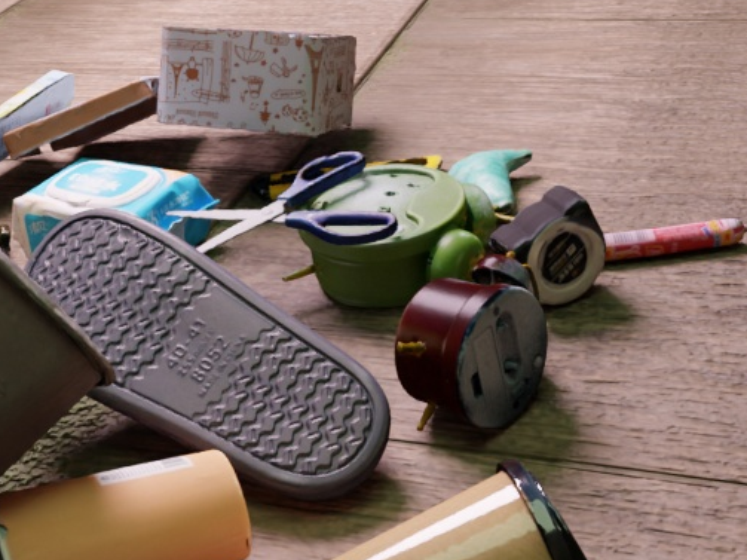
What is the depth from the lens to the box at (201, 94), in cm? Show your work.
Edges: (3, 136), (351, 112)
Physical size parallel to the image plane: about 28.5 cm
Apparent size = sqrt((351 - 3)^2 + (136 - 112)^2) = 349 px
Focal length: about 1360 px
Distance = focal length * physical size / apparent size = 1360 * 28.5 / 349 = 111.1 cm
